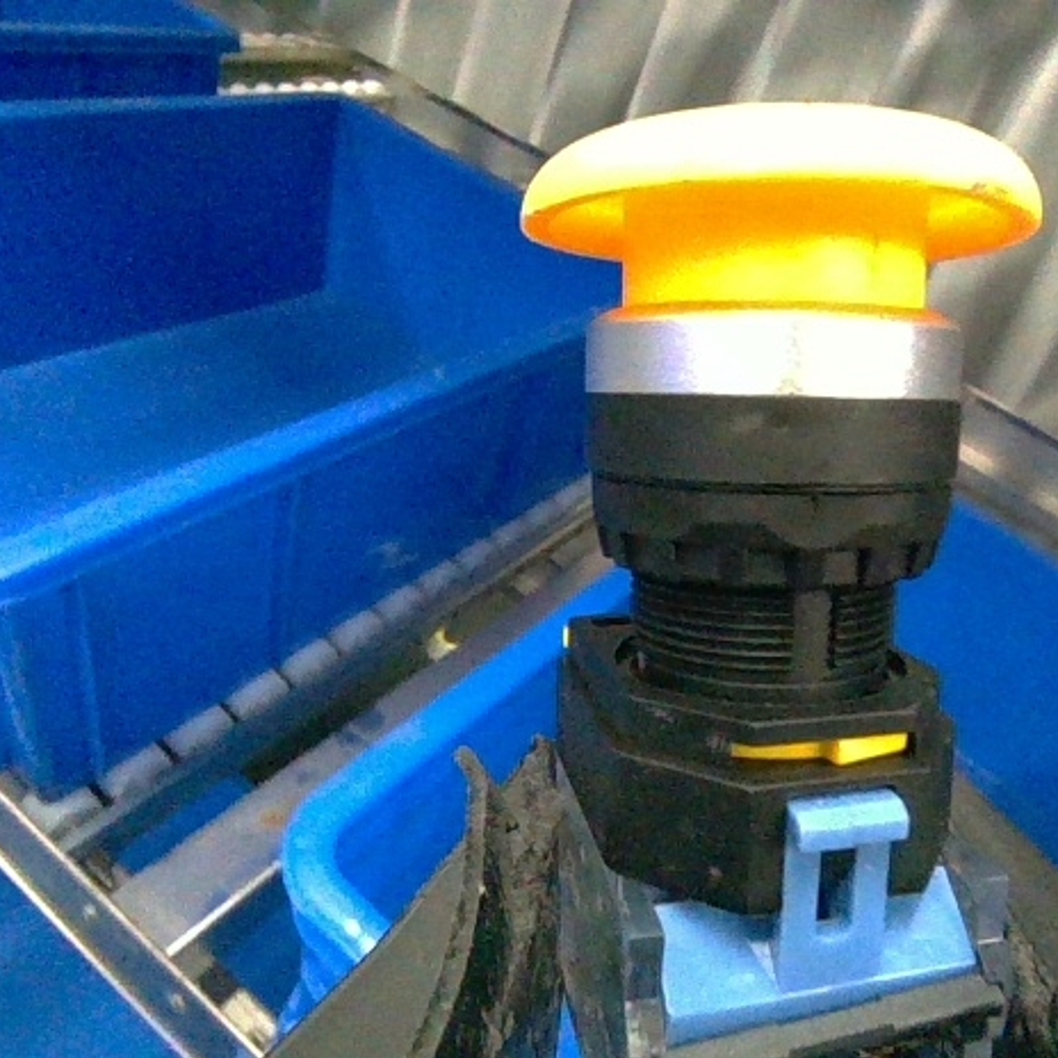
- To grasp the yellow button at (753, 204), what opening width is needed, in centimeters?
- 1.4cm
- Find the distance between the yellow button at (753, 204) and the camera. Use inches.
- 2.6in
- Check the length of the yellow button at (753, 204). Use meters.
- 0.041m
